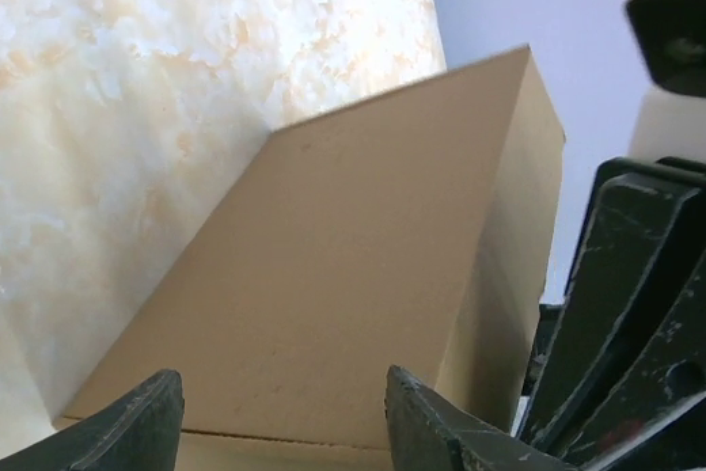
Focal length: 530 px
How far is the cardboard at (382, 238) laterally from where the fingertips are?
Answer: right: 1.6 in
Along the line the hand is pointing, how far ahead of the fingertips does the cardboard at (382, 238) lie?
Answer: approximately 3.4 in
